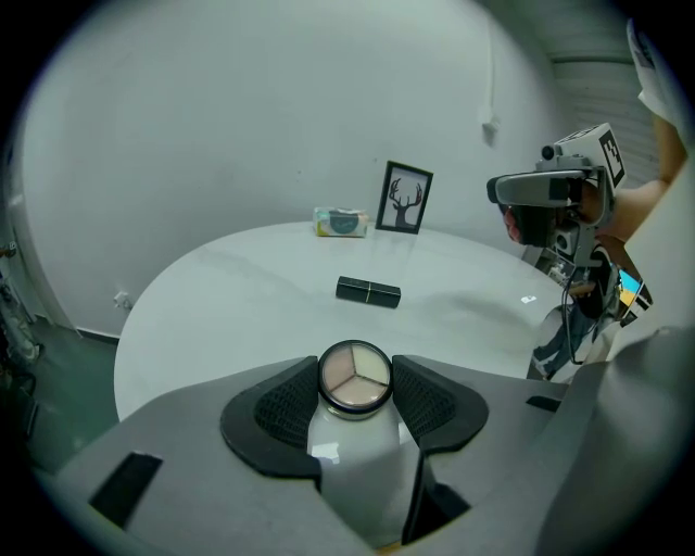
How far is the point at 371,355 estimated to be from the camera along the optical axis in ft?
0.317

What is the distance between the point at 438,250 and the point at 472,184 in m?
0.526

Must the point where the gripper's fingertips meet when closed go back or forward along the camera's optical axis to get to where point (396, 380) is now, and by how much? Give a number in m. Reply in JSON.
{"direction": "back", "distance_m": 0.026}

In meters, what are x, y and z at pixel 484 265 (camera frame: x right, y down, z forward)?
(0.366, -0.029, 0.377)

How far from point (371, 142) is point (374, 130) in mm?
42

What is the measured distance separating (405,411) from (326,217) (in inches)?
13.73

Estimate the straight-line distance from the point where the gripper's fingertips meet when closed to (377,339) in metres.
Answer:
0.040

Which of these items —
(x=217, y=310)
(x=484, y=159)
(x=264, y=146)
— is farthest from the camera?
(x=484, y=159)

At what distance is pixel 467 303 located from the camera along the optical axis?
210mm

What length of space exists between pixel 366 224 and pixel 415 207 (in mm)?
218

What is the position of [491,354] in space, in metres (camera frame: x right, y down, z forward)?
(0.149, 0.083, 0.133)

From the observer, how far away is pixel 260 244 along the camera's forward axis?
0.292m

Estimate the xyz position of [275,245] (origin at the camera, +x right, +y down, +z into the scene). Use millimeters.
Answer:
(-146, -58, 297)

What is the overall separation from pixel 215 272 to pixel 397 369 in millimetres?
256

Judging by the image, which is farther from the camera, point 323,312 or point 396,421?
point 323,312

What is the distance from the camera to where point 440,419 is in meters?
0.047

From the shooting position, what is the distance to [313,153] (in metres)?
0.429

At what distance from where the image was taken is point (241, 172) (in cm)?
39.9

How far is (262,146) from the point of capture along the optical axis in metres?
0.378

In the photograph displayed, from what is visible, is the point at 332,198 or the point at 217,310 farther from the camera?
the point at 332,198

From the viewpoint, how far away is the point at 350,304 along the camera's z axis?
0.183 metres

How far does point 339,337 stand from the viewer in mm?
143

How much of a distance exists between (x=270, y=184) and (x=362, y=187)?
0.298m

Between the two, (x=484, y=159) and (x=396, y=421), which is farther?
(x=484, y=159)

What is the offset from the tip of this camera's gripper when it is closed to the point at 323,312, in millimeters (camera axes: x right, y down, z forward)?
(-37, -15, 58)

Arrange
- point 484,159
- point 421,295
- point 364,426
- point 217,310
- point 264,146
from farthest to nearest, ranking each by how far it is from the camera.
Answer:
point 484,159
point 264,146
point 421,295
point 217,310
point 364,426

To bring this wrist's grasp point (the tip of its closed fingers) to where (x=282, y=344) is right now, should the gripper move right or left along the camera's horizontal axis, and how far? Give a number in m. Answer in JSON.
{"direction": "left", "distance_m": 0.066}
